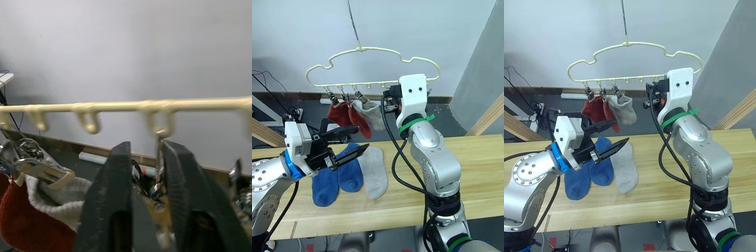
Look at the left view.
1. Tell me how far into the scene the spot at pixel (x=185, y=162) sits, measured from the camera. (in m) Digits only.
0.078
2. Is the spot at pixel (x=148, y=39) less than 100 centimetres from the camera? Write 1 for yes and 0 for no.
1
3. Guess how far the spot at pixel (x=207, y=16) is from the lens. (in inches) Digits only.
24.7
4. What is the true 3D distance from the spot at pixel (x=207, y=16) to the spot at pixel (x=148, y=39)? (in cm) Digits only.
20.6
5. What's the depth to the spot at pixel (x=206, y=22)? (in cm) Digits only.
63.7
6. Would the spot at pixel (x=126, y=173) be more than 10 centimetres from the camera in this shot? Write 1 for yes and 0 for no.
0
